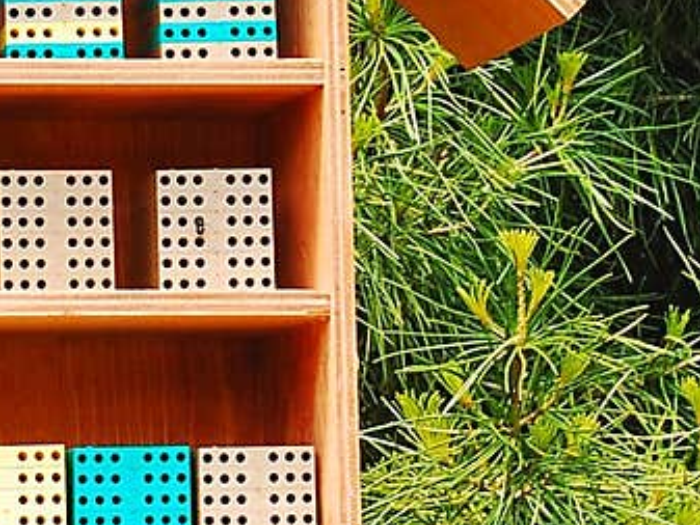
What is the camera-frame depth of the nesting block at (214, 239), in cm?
243.8
